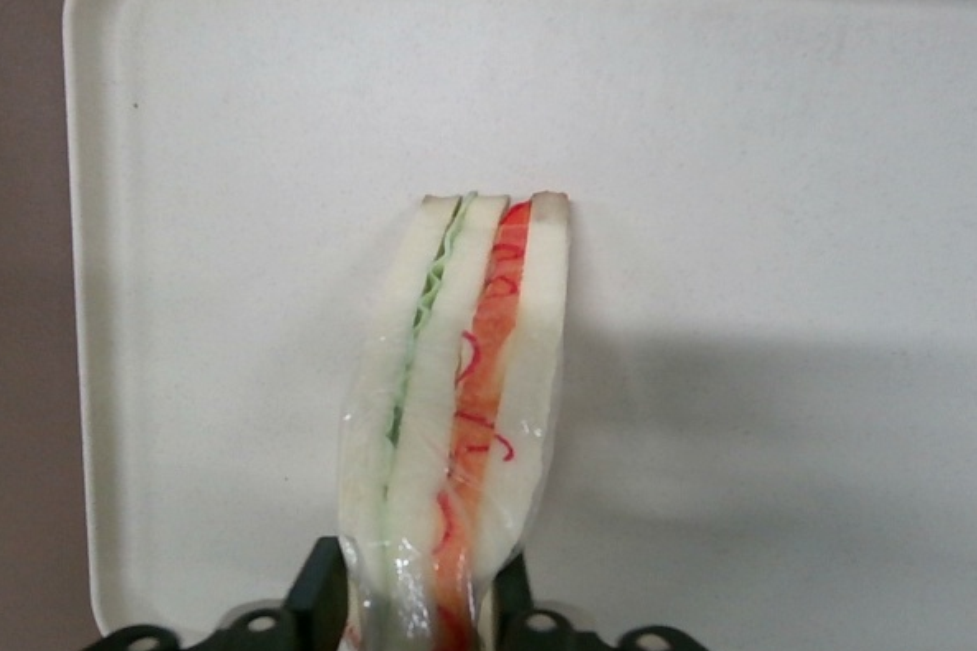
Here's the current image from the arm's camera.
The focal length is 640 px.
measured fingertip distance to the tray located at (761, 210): 14.2 cm.
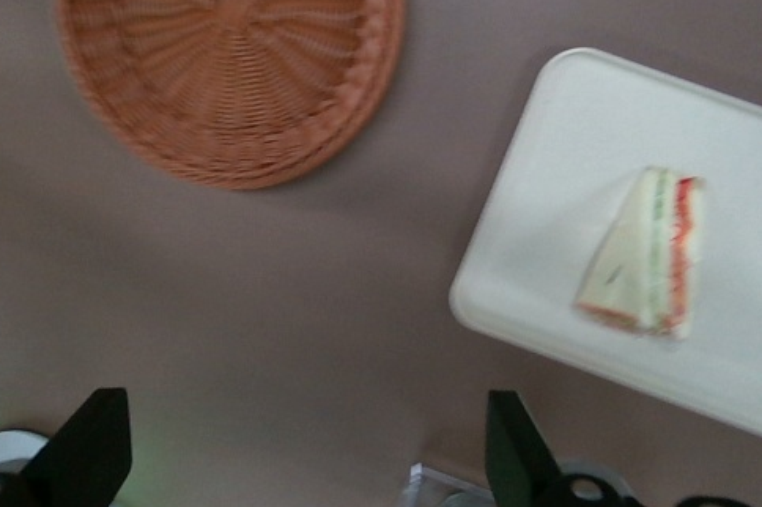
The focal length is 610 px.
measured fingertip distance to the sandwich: 42.4 cm.
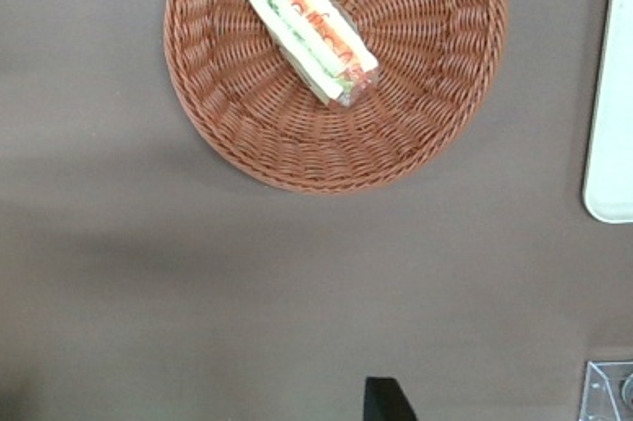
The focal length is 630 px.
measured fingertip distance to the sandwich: 39.6 cm.
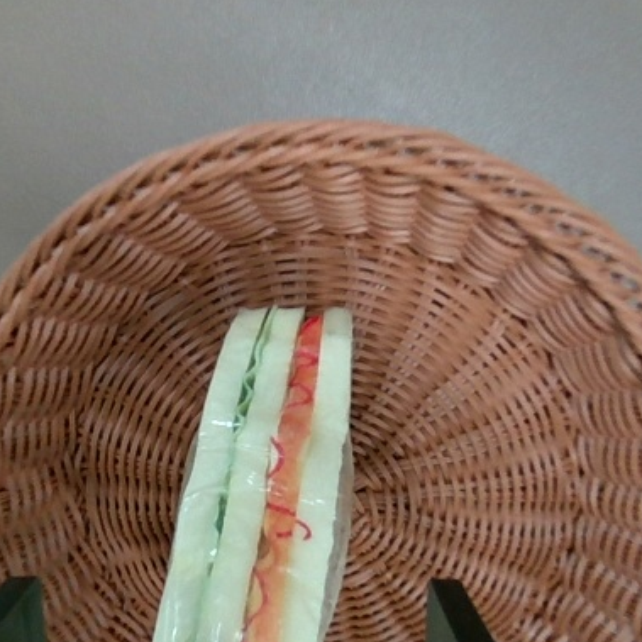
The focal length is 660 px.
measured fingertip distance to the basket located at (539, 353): 16.5 cm.
